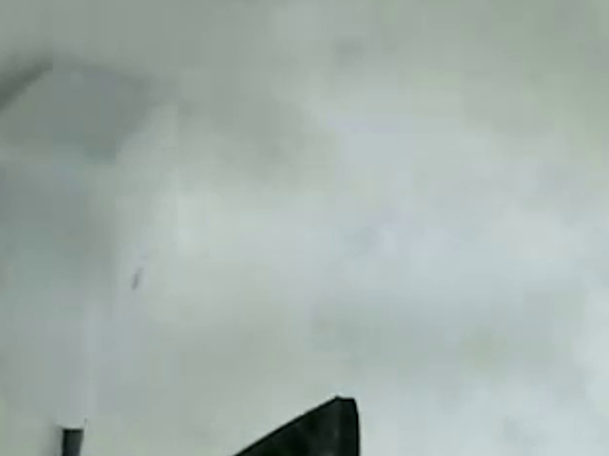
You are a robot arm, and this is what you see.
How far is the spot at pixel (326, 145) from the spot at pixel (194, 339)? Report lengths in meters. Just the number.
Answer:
0.047
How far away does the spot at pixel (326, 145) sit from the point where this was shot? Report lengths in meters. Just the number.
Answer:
0.158
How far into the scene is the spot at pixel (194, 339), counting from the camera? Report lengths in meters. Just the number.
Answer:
0.174
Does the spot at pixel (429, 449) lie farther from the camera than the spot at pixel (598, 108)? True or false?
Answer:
true
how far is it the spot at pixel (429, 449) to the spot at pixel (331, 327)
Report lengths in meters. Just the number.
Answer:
0.033
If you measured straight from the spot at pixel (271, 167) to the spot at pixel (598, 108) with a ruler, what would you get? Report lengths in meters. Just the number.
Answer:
0.057
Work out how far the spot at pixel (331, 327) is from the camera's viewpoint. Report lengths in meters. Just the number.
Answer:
0.170
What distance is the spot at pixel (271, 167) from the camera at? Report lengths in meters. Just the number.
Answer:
0.161
